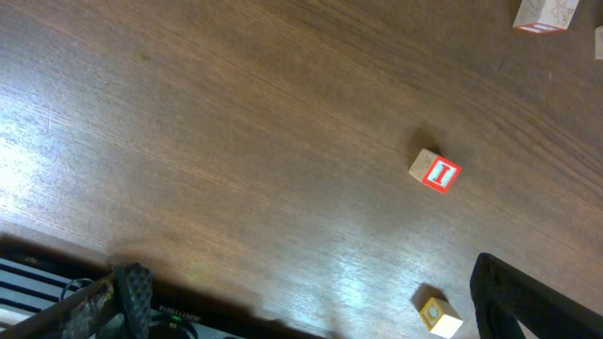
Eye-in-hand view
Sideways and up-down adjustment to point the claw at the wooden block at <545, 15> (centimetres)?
20.7 to the right, 7.7 up

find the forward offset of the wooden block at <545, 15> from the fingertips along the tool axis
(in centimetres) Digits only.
21.9

